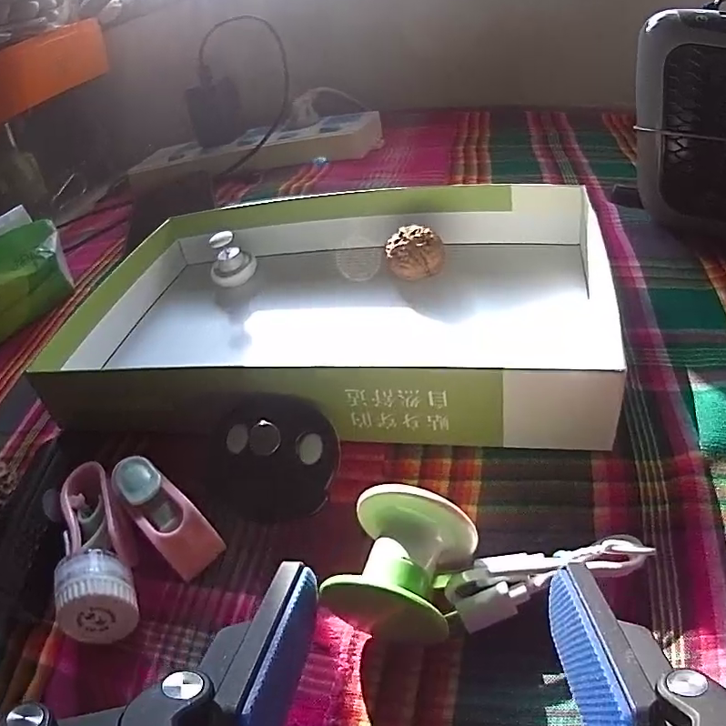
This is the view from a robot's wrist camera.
Hooking the white cap at pixel x=96, y=599 and towing it rightward across the picture would take it which way, away from the centre or toward the centre?
toward the centre
To stack the green spool on top of the white cap at pixel x=96, y=599, which way across the picture must the green spool be moved, right or left?
left
For the shortest reach from an image edge to the shallow white box at pixel x=549, y=407, should the arm enter from the left or right edge?
right
Suppose a toy car drives from the shallow white box at pixel x=549, y=407 straight to the photo's right side. Does it have to cross the middle of the photo?
no
